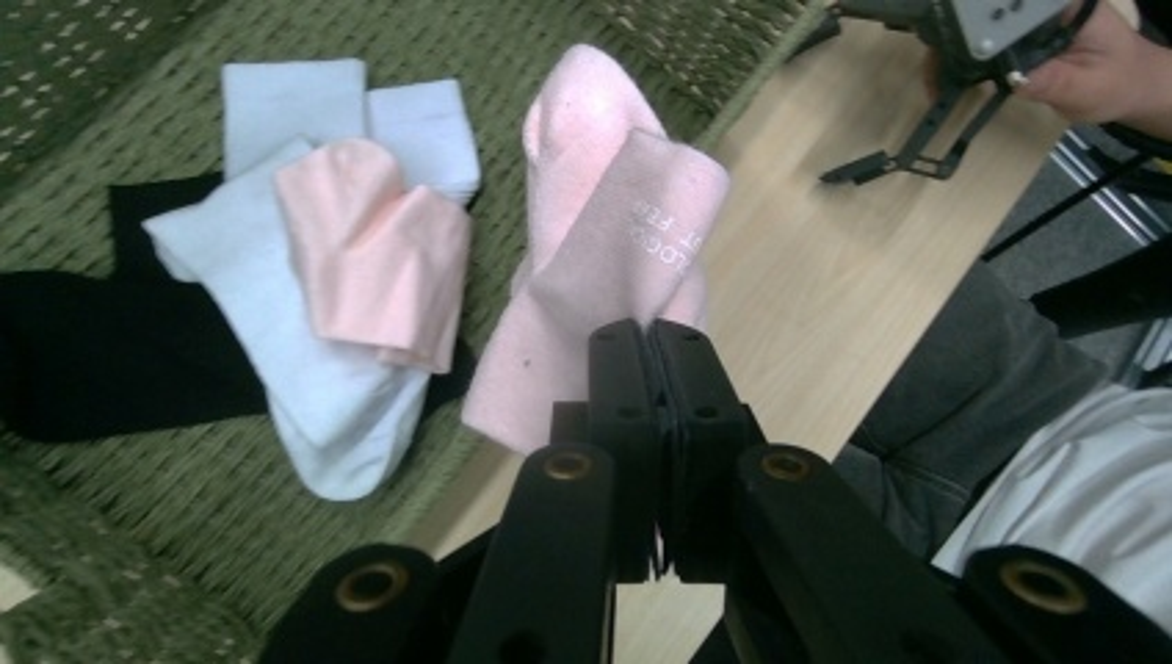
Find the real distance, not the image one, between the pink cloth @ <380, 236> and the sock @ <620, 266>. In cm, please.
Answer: The distance is about 16.6cm.
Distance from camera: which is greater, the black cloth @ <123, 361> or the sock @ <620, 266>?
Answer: The black cloth lies farther out.
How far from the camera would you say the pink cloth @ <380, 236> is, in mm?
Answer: Its depth is about 265mm.
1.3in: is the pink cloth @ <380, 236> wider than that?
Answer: yep
